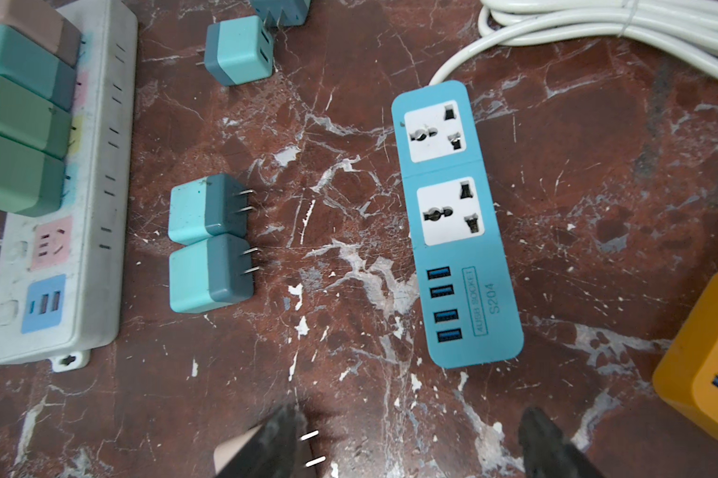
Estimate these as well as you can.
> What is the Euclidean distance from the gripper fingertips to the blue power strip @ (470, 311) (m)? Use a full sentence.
The blue power strip @ (470, 311) is located 0.08 m from the end effector's fingertips.
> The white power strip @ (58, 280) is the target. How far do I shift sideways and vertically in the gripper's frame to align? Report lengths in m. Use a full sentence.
The alignment correction needed for the white power strip @ (58, 280) in the gripper's own frame is 0.25 m to the left and 0.04 m down.
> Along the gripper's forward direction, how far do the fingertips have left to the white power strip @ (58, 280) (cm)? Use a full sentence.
The fingertips would draw level with the white power strip @ (58, 280) after a forward move of 12 cm.
